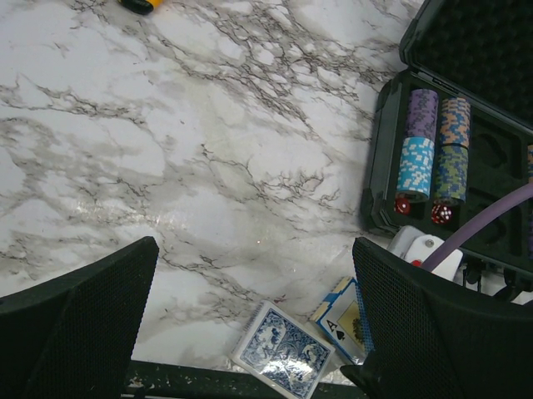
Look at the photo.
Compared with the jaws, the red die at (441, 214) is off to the right.
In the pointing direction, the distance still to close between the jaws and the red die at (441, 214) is 6 inches.
